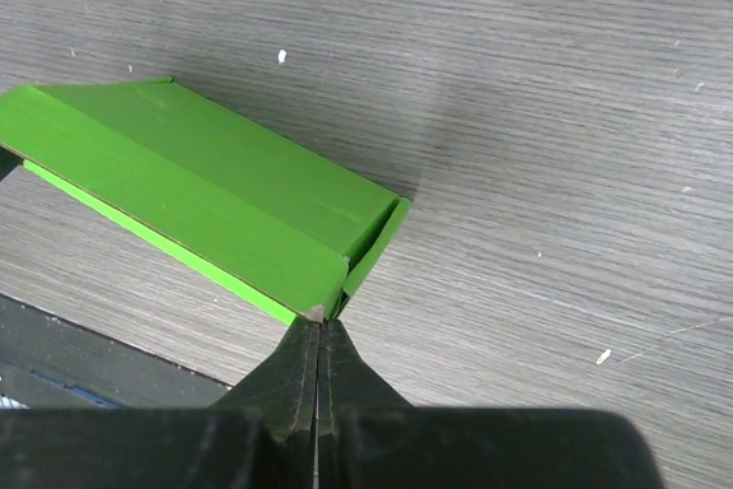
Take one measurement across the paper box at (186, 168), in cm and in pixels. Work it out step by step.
Real span ~ 12.3 cm
Endpoints: (47, 87), (367, 273)
Apparent span = sqrt((367 - 47)**2 + (273 - 87)**2) = 370 px
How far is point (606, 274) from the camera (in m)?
0.195
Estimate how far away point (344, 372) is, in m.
0.097
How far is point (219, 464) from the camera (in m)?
0.033
